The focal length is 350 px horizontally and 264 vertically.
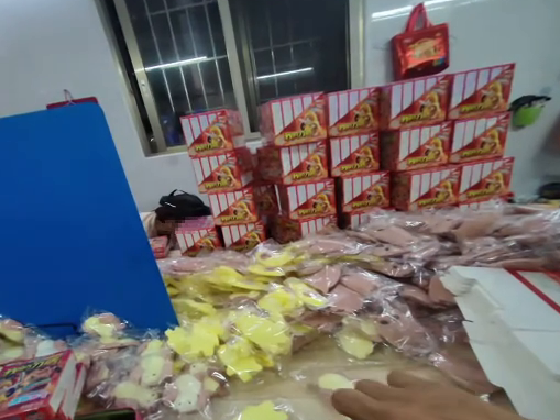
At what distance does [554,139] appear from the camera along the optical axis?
2.772 meters

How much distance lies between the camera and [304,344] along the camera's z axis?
650mm

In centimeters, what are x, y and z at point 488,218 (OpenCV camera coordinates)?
(46.8, 3.8, 90.8)

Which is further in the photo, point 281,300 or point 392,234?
point 392,234

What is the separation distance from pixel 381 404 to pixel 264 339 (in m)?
0.387

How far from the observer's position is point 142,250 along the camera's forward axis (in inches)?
25.02

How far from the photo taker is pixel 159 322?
0.666 meters

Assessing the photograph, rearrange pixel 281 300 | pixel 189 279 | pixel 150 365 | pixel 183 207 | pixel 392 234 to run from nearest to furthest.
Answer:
pixel 150 365 < pixel 281 300 < pixel 189 279 < pixel 392 234 < pixel 183 207

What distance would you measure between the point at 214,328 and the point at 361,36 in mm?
2301

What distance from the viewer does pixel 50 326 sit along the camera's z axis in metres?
0.672

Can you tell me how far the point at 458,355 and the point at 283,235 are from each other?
818 mm

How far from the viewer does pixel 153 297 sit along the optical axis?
2.165 feet

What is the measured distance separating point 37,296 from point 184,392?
0.445 meters

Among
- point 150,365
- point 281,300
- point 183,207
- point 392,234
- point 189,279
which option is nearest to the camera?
point 150,365

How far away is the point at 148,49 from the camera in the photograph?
8.153ft

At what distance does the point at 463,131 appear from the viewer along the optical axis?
1220mm

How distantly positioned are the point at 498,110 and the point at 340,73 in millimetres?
1812

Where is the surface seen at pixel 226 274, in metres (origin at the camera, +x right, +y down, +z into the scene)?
(-0.126, 0.201, 0.778)

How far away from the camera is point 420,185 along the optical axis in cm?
121.4

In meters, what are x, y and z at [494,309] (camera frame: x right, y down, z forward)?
(0.340, 0.218, 0.602)

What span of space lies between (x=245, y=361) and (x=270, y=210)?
101.6 centimetres

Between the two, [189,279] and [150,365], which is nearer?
[150,365]
